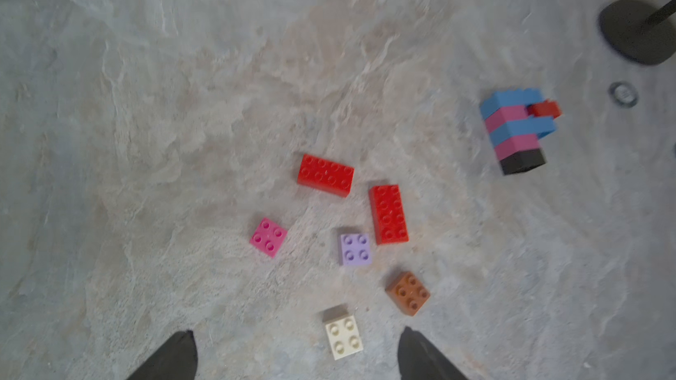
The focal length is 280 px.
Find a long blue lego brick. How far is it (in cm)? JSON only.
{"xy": [527, 97], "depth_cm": 36.2}
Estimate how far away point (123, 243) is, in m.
0.298
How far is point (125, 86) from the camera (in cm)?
35.1
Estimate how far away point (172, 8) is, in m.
0.390
